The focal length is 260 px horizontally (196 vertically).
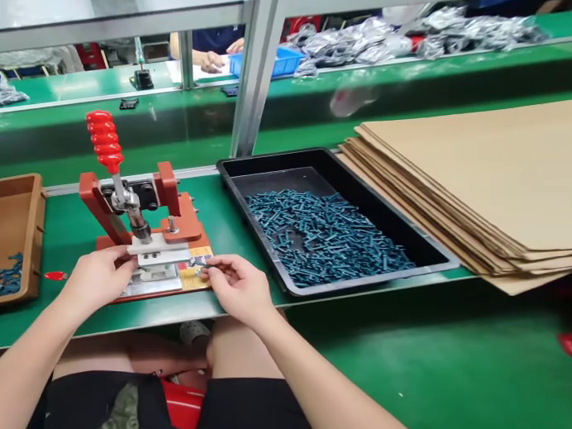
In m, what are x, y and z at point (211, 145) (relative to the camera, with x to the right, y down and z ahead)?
(-0.322, -0.422, 1.158)

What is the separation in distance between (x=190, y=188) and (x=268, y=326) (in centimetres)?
38.3

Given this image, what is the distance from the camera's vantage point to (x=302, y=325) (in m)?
1.167

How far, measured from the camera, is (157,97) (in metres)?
0.962

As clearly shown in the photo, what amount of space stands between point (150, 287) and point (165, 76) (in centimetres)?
116.2

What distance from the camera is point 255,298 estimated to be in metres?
0.344

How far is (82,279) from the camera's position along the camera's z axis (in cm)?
24.3

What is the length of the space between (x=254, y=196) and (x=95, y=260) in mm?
366

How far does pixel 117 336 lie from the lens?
1.598 feet

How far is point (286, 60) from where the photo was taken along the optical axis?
1088 mm

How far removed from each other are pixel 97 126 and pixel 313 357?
40.6 centimetres

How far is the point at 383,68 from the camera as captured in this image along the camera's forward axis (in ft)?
4.282

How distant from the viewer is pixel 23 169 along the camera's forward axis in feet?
2.419

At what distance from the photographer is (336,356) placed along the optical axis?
115.2cm

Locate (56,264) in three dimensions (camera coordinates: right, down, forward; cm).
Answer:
(-40.0, 12.2, 35.7)

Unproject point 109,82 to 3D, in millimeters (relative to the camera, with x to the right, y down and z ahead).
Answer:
(-2001, -2144, 2618)
